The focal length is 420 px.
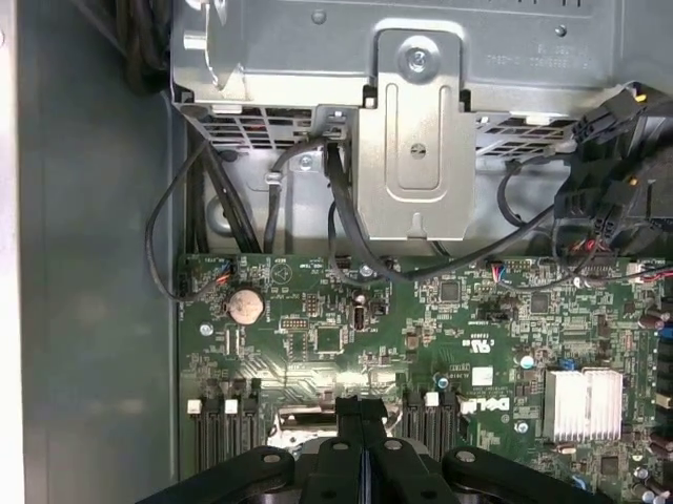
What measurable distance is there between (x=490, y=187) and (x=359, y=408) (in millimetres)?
185

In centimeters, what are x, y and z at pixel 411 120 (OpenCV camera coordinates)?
(3.1, -5.6, 16.8)

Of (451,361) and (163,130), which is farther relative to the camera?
(451,361)

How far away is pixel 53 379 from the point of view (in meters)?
0.127

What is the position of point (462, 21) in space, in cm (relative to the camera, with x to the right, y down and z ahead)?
(5.1, -9.7, 16.8)

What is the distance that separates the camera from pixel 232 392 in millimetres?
250

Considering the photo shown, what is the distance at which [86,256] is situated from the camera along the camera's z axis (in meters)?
0.145

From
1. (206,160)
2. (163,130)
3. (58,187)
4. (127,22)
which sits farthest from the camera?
(206,160)

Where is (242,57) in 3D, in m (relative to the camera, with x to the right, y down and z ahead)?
(-0.037, -0.078, 0.161)

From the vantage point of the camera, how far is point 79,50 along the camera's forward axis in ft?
0.451

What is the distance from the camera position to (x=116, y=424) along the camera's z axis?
17.2 cm

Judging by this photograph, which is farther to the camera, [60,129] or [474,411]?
[474,411]

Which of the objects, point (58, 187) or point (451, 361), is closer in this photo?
point (58, 187)

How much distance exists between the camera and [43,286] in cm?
11.9

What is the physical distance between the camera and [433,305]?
25.8 centimetres

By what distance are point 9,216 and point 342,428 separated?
0.348ft

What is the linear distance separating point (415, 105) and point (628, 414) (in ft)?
0.826

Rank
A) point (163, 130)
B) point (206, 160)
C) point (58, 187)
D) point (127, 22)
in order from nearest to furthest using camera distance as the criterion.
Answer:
point (58, 187), point (127, 22), point (163, 130), point (206, 160)

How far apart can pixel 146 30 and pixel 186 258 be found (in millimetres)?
129

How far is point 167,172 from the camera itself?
0.233 meters

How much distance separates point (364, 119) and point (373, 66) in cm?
2.2

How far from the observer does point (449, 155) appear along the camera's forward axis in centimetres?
17.0

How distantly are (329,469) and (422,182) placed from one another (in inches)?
4.50
